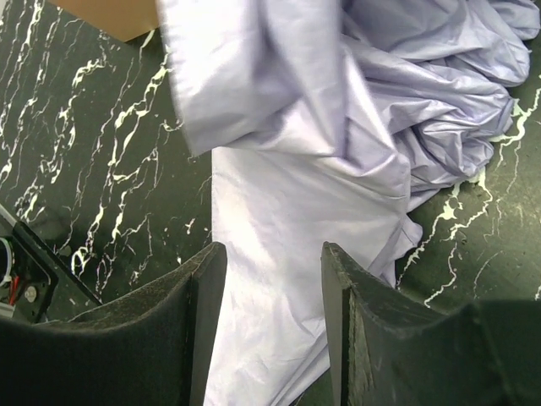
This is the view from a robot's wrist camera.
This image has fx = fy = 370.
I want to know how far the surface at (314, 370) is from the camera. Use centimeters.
25.4 cm
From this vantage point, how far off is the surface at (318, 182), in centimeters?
19.3 cm
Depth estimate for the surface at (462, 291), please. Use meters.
0.226 m
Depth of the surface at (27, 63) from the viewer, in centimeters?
53.1 cm
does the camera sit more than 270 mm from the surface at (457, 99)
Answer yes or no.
No
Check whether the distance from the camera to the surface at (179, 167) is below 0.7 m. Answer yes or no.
Yes
